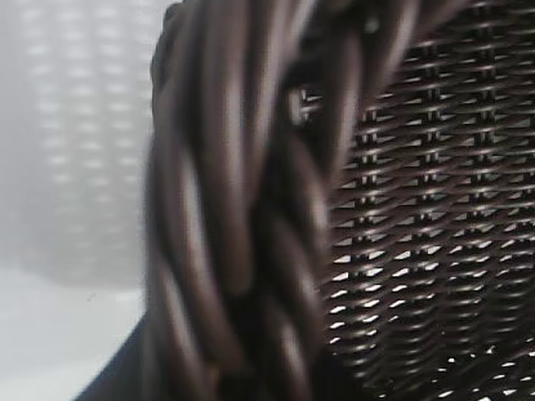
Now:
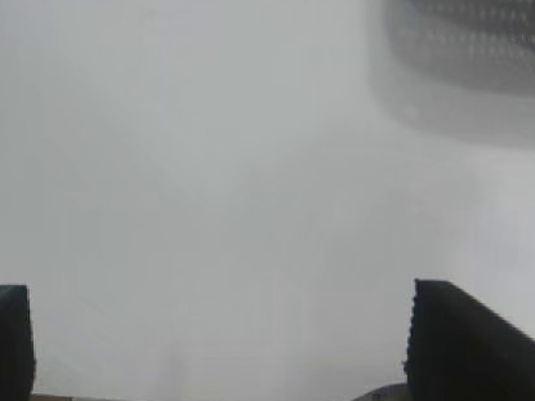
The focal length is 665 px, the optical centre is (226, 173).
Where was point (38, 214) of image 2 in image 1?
out of view
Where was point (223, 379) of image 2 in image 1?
out of view
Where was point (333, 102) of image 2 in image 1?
out of view
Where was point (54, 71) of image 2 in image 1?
out of view
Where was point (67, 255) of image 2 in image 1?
out of view
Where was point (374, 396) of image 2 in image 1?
out of view
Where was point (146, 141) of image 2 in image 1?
out of view
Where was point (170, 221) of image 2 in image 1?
out of view
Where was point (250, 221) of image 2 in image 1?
out of view
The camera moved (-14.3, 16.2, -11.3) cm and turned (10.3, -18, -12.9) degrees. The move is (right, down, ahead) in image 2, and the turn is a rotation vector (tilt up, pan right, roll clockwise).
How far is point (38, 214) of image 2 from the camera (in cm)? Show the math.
Match in image 1: out of view, so can't triangulate
Depth ≈ 34.5 cm
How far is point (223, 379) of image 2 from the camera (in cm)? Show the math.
Match in image 1: out of view, so can't triangulate
Depth ≈ 35.8 cm
